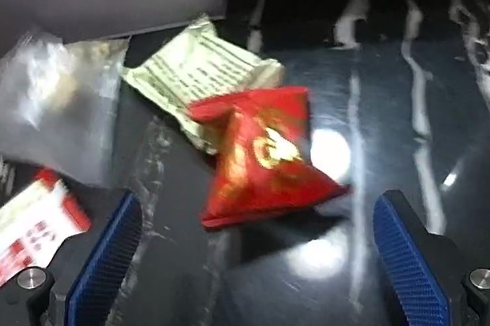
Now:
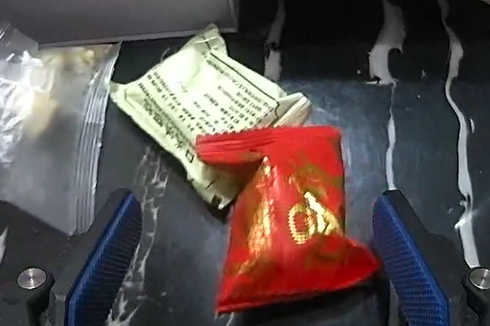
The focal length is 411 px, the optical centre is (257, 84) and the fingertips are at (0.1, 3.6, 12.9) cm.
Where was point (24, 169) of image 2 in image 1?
[52, 139]
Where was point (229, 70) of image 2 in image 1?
[217, 47]
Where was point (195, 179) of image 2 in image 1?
[190, 132]
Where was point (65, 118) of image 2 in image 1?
[85, 95]
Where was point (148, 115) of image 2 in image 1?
[153, 89]
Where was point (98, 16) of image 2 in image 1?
[108, 16]
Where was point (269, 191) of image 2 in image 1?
[241, 132]
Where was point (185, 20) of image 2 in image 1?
[181, 13]
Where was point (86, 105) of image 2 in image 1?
[102, 84]
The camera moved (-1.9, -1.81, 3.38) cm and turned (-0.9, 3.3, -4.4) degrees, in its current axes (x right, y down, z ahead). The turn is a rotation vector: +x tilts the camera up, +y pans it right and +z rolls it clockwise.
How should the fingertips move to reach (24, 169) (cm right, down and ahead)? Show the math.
Same point in image 1: (52, 139)
Lens distortion: too large to triangulate
Depth ≈ 14.1 cm
Right of the camera ≈ -9.2 cm
Down from the camera ≈ 3.4 cm
From the fingertips = (right, down, depth) - fingertips = (-9.2, 3.4, 14.1) - (0.1, 3.6, 12.9) = (-9.3, -0.2, 1.2) cm
If I closed now, would that point be between the fingertips? no
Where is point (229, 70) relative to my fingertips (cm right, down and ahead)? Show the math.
Same point in image 1: (217, 47)
Lens distortion: small
Corrected for the turn = (217, 47) rotated by (0.9, -3.3, 4.4) degrees = (196, 36)
Parallax in y = 36 - 70 = -34 px
Pixels from centre = 36 - 84 = -48 px
Depth = (focal length · move down - pixels from centre · move ahead) / parallax = (411 · (-1.81) - (-48) · 3.38) / (-34) = (-743.91 - (-162.24)) / (-34) = -581.67 / (-34) = 17.1 cm
Right of the camera = (x - centre x) · depth / focal length = (229 - 257) · 17.1 / 411 = -1.2 cm
Down from the camera = (y - centre y) · depth / focal length = (70 - 84) · 17.1 / 411 = -0.6 cm
From the fingertips = (right, down, depth) - fingertips = (-1.2, -0.6, 17.1) - (0.1, 3.6, 12.9) = (-1.3, -4.2, 4.2) cm
If I closed now, would that point be between the fingertips? no
